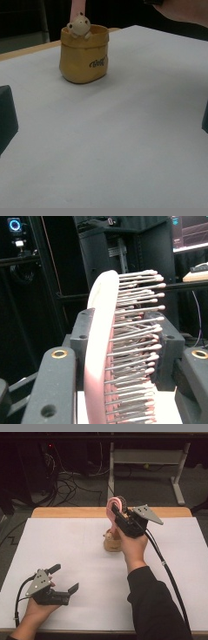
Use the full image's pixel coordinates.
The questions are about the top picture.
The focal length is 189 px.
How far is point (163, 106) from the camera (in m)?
0.27
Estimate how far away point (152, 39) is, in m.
0.54
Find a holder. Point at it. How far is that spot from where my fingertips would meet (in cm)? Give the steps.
Where the fingertips would meet: pixel (109, 96), depth ≈ 10.8 cm
Holder: pixel (84, 61), depth ≈ 28.7 cm
Forward = object depth − fingertip depth = 28.7 − 10.8 = 17.9 cm
Right of the fingertips ≈ -3.0 cm
Down from the fingertips ≈ -6.1 cm
Distance = √(forward² + right² + down²) = √(17.9² + (-3.0)² + (-6.1)²) = 19.1 cm
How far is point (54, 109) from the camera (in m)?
0.25
